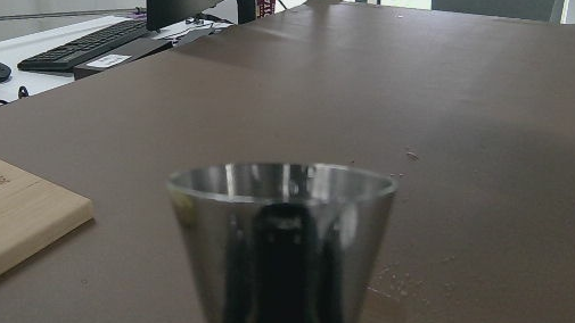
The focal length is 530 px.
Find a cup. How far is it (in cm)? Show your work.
Pixel: (284, 237)
Endpoints: (189, 258), (374, 258)
Apparent span = 374 - 189 = 185 px
True span: about 4.5 cm
Depth = focal length * true span / apparent span = 530 * 4.5 / 185 = 12.9 cm
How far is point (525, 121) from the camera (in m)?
0.61
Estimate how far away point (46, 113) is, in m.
0.67
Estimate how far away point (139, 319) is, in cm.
33.5
